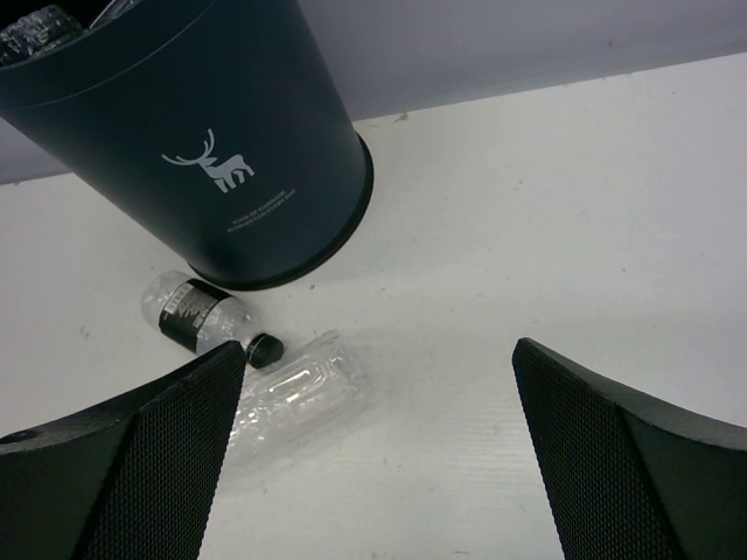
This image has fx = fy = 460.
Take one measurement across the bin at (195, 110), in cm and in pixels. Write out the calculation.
Physical span: about 19.5 cm
Opposite edges: (104, 195), (333, 84)
Span in the image = sqrt((333 - 104)^2 + (195 - 84)^2) = 254 px
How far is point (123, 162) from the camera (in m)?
0.296
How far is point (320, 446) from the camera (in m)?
0.371
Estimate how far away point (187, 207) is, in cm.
33.8
